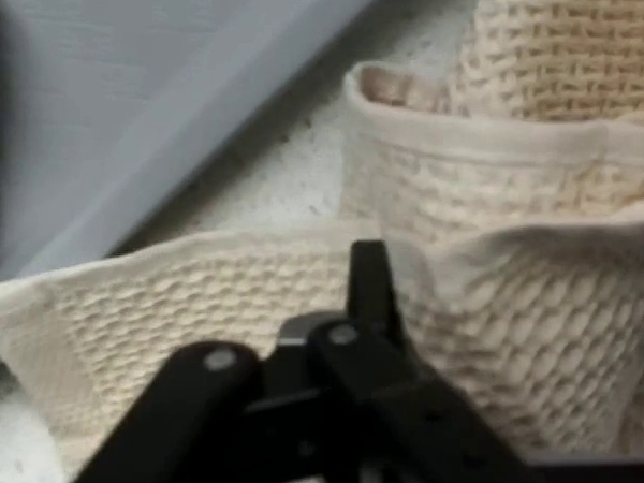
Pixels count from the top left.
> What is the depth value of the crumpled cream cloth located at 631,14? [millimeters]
139
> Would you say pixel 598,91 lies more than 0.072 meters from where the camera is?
Yes.
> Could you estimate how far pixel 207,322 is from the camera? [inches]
7.2
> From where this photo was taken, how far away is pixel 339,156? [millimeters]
182
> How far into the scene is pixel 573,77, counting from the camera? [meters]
0.144
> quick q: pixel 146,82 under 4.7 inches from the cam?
No.
